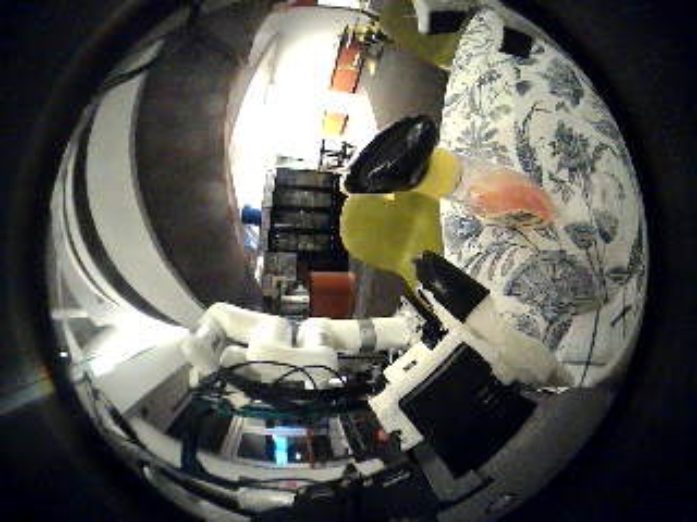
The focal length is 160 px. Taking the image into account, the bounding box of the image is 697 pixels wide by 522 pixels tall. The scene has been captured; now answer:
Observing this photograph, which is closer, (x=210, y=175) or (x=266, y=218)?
(x=210, y=175)

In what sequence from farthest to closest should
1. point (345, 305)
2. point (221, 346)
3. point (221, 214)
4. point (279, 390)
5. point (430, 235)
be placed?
point (345, 305) > point (221, 214) > point (430, 235) > point (221, 346) > point (279, 390)

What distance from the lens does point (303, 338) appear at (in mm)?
374

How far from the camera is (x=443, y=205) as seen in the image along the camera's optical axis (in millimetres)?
295

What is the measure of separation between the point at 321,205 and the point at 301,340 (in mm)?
3564

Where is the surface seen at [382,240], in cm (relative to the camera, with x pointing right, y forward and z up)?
(18.6, 87.0, 9.3)

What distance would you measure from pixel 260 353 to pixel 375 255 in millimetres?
740

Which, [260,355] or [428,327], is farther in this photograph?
[428,327]

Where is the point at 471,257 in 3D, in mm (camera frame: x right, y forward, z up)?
(204, 233, 0)

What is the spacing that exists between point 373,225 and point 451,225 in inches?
22.41

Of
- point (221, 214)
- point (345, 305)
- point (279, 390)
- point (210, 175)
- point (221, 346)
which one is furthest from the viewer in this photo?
point (345, 305)

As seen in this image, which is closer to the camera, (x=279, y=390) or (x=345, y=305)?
(x=279, y=390)

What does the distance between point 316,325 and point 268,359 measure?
0.499 ft

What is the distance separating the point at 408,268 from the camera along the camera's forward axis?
2.914ft

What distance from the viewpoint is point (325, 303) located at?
2903 mm

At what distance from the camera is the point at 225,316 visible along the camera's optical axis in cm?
33.7

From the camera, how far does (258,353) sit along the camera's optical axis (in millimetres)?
277

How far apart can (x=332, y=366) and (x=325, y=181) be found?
3.802 metres

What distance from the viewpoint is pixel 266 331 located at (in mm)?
328

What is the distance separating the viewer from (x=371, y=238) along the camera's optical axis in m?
0.863

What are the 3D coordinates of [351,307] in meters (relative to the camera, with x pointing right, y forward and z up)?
(0.085, 3.078, -0.952)

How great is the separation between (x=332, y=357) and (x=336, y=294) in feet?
8.745

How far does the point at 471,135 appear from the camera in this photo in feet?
0.666
